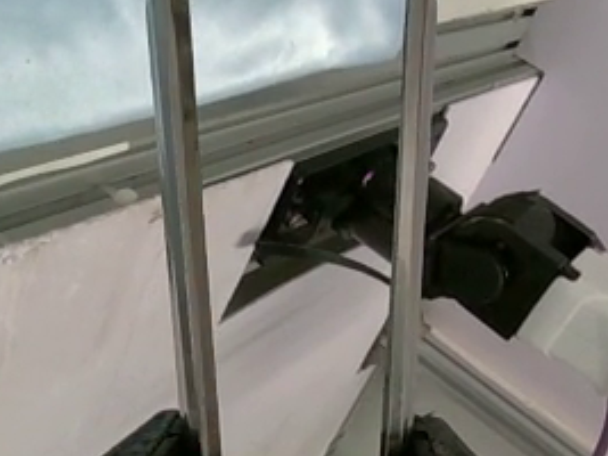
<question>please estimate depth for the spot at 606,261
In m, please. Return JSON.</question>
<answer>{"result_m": 0.540}</answer>
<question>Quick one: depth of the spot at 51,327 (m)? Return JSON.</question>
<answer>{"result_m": 0.399}</answer>
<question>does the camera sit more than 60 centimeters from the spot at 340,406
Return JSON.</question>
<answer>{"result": true}</answer>
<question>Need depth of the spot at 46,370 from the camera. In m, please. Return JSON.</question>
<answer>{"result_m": 0.420}</answer>
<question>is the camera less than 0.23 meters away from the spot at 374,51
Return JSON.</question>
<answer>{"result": false}</answer>
